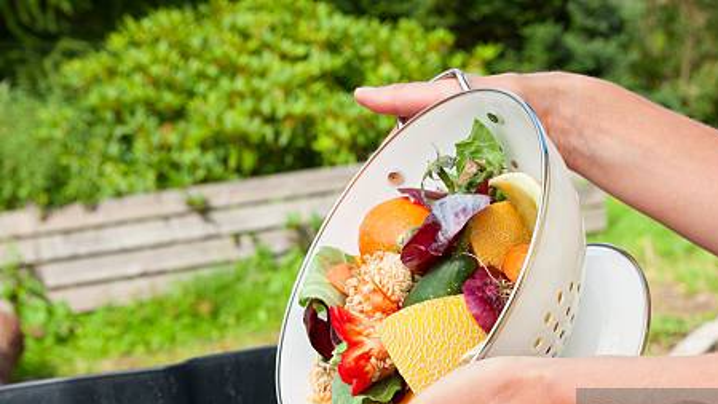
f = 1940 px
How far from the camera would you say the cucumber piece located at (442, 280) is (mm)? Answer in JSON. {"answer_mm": 1216}
